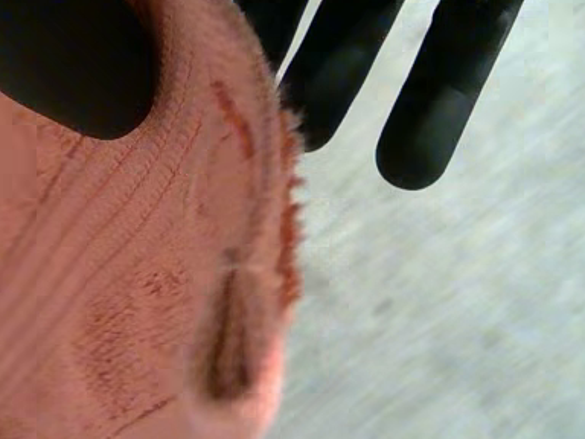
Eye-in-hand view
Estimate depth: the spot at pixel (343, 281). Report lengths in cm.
Maybe 51.4 cm.
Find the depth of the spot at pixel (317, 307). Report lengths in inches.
Looks like 20.2 in.
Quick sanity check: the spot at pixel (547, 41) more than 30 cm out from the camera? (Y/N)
Y.
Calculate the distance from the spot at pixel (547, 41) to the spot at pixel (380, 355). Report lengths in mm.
Best guess: 306 mm.
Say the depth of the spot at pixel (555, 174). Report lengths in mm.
Around 541 mm.
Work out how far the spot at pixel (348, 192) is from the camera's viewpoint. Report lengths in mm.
The depth is 510 mm.
